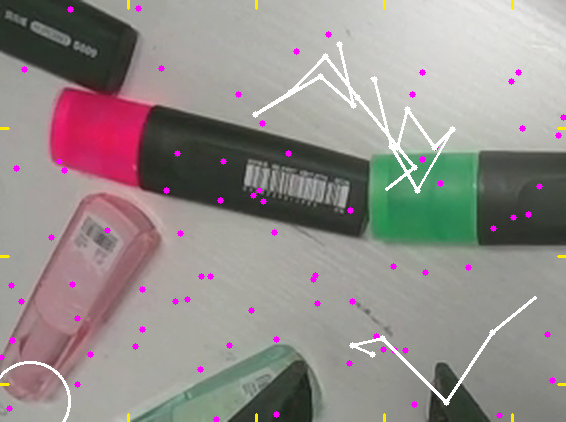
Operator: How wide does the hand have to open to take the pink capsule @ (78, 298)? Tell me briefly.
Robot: Looks like 0.026 meters.
